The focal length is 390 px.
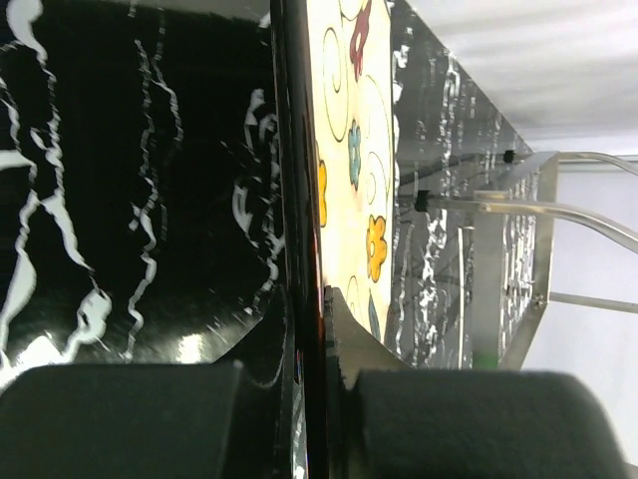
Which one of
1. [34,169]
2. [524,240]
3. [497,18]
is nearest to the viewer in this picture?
[34,169]

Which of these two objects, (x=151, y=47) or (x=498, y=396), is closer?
(x=498, y=396)

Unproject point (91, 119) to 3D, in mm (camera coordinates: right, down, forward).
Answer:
(-88, -47, 147)

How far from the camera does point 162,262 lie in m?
0.178

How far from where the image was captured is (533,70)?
0.447 m

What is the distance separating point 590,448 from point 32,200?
0.538 feet

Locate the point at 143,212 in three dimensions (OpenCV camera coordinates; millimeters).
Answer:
(-77, -13, 168)

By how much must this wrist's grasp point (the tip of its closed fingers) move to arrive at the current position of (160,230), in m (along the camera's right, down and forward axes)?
(-0.070, -0.025, 0.026)

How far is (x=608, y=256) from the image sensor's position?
0.845 meters

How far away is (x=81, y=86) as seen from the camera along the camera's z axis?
0.470 feet

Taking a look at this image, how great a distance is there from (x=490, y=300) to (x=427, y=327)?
8.2cm

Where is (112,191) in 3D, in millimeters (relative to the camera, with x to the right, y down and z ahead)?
(-84, -21, 156)

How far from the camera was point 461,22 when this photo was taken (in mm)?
362

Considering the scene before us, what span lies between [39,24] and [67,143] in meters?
0.039

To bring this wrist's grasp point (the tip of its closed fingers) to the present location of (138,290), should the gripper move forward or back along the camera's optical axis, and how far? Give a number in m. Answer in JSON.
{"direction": "forward", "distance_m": 0.021}

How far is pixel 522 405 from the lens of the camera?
3.2cm

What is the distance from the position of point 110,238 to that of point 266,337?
10.2 cm

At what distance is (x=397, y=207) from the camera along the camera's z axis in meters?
0.360

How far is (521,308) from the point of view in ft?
2.186

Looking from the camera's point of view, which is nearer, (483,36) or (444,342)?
(483,36)

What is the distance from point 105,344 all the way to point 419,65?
0.347 m

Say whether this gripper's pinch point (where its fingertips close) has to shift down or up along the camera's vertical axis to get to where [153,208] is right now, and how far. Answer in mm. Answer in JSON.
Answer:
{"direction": "up", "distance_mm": 35}

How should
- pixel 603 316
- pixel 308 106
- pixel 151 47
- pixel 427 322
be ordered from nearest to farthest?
pixel 308 106, pixel 151 47, pixel 427 322, pixel 603 316

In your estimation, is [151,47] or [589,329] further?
[589,329]

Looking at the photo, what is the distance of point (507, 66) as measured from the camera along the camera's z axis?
44.4 cm

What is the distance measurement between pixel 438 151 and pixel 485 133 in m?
0.186

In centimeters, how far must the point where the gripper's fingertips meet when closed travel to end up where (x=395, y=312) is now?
24.7
